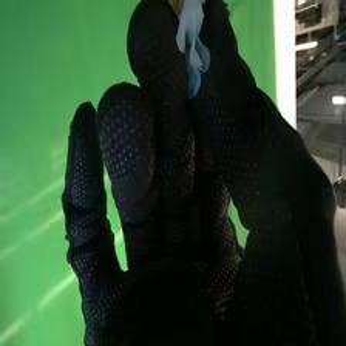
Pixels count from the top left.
The surface at (245, 24) and the surface at (53, 66) are 0.82 m apart.
The camera is separated from the surface at (48, 175) by 0.60 m.
Comparing how far the surface at (53, 66) and the surface at (66, 325) are from the camera, the farther is the surface at (66, 325).
The camera is separated from the surface at (245, 24) by 0.85 m.
